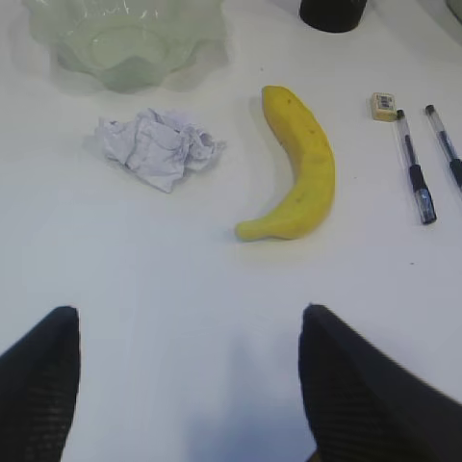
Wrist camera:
Question: Would the hand remain short of the pen at x=419, y=187 following a 18 cm forward move along its axis? Return JSON.
Answer: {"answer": true}

Question: How far apart sideways are the gripper tips and the banana, and in what direction, in cm? Return JSON. Positive means left.
Answer: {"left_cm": -9.6}

Question: I need the approach-axis distance from the fingertips to the banana. In cm, please. Return JSON.
Answer: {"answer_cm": 26.5}

